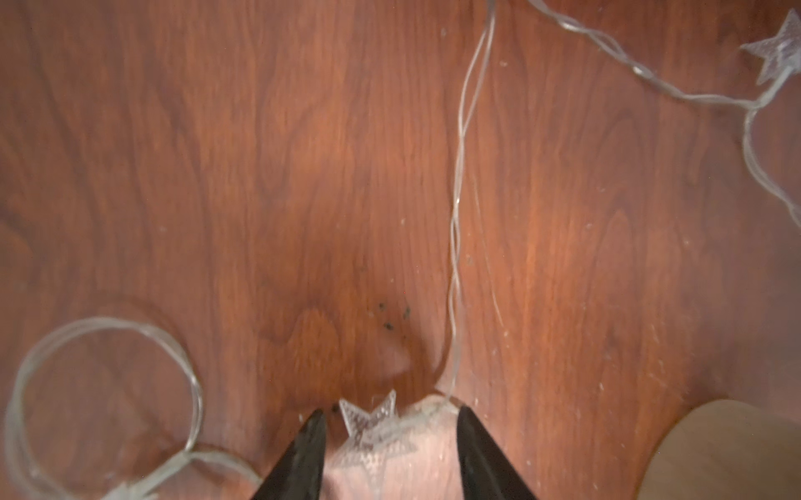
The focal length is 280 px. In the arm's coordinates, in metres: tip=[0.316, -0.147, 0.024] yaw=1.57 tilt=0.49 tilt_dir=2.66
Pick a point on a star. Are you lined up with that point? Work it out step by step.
Star: at (368, 455)
Spot straight below the gripper: (388, 401)
Error right in the picture ≈ -0.008 m
Error up in the picture ≈ -0.019 m
Picture right, in the arm's axes = (cos(yaw), sin(yaw)) = (cos(1.57), sin(1.57)) = (0.001, 1.000)
Picture up, in the arm's axes = (-sin(yaw), cos(yaw)) = (-1.000, 0.001)
Move = error right · picture right + error up · picture up = -0.008 · (0.001, 1.000) + (-0.019) · (-1.000, 0.001) = (0.019, -0.008) m
New position = tip + move = (0.316, -0.147) + (0.019, -0.008) = (0.335, -0.155) m
Distance to move = √(0.019² + (-0.008)²) = 0.021 m
Lined up (within 0.02 m)? 0.021 ≥ 0.02, so no
